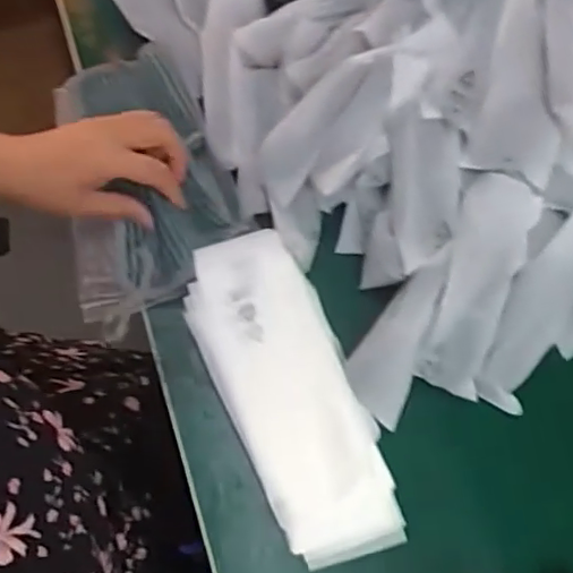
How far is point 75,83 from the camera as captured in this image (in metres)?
0.55

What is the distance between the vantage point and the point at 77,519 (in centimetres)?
32.6

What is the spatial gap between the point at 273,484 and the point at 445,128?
273 millimetres

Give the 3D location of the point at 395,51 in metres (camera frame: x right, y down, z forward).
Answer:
(0.077, -0.166, 0.464)

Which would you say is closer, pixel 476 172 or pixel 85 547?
pixel 85 547

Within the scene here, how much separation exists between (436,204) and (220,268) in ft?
0.53

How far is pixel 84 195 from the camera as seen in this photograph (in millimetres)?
480

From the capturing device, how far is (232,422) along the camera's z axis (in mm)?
470

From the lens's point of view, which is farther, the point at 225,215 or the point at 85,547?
the point at 225,215

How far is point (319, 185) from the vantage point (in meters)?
0.48

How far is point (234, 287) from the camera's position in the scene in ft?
1.57

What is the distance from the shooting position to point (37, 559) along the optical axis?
29.5 cm

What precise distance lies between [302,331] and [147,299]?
117 millimetres

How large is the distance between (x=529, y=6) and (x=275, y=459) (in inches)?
13.88

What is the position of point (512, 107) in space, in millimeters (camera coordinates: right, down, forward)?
(151, -120, 441)

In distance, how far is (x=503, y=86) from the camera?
444 mm

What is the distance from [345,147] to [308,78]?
0.06 m

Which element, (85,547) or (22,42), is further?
(22,42)

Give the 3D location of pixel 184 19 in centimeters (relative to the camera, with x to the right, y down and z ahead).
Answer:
(-8.9, -23.0, 56.7)

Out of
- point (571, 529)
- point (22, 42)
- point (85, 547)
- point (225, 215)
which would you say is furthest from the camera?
point (22, 42)

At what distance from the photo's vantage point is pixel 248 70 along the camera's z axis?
1.697 ft

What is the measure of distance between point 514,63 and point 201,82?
0.814 feet

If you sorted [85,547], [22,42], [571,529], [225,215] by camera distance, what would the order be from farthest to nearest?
[22,42] > [225,215] > [571,529] > [85,547]
